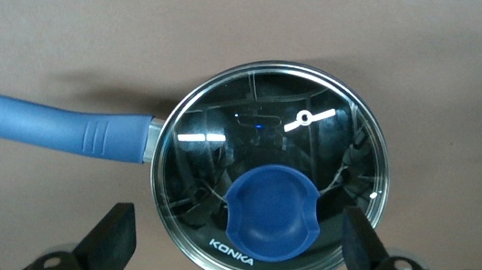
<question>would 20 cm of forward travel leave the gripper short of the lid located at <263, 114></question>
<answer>No.</answer>
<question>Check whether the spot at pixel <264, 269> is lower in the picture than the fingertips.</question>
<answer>Yes.</answer>
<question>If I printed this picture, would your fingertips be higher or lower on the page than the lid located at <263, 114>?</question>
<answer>Lower.</answer>
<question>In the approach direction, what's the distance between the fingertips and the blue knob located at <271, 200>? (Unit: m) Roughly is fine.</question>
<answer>0.04 m.</answer>
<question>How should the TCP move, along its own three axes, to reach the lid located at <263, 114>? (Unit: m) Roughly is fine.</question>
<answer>0.01 m right, 0.04 m up and 0.10 m forward.</answer>
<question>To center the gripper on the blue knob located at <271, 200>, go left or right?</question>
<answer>Right.</answer>
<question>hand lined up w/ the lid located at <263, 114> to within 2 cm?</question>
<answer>No.</answer>
